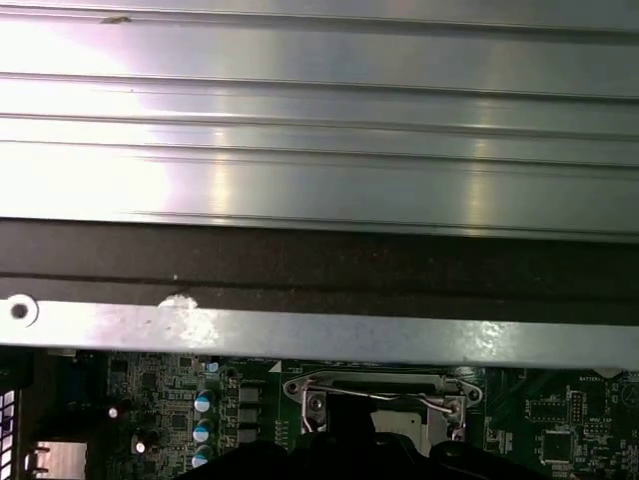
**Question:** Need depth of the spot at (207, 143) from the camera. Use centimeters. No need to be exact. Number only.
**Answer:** 24

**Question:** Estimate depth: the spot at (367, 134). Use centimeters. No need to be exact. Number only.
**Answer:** 24

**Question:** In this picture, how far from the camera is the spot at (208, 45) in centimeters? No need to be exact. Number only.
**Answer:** 24

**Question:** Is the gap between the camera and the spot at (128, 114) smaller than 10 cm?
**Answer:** No.

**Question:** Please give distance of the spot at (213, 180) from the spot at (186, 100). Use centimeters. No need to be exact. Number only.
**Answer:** 5

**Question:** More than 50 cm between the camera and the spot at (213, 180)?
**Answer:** No.

